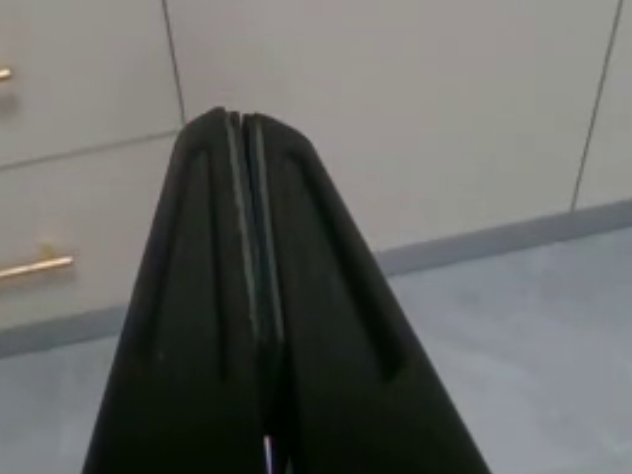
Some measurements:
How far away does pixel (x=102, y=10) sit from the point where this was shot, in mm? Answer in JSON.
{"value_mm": 557}
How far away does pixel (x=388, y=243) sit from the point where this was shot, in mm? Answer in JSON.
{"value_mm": 817}
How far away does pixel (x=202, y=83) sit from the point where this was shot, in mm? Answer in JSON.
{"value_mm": 625}
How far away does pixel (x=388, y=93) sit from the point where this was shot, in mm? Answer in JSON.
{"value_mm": 682}
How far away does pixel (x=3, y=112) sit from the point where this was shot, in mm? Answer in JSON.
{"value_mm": 594}
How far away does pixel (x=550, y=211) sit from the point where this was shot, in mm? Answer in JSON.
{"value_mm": 844}
